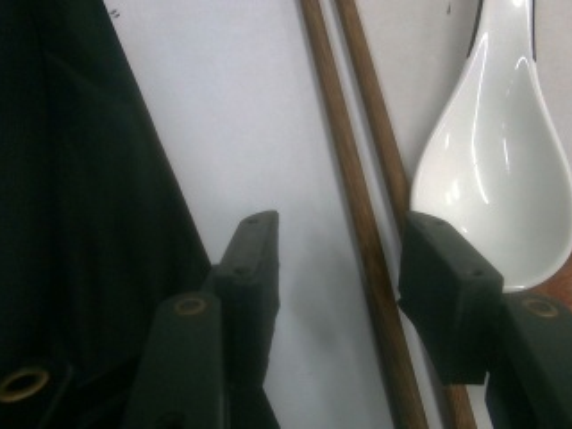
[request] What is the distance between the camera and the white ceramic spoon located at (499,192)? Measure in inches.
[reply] 3.9 in, roughly.
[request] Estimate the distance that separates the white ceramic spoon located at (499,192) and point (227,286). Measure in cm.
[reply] roughly 7.4 cm
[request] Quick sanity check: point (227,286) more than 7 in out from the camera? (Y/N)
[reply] N.
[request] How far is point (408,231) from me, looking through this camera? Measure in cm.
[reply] I'd say 8.9 cm.
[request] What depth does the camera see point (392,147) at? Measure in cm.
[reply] Around 12.0 cm.
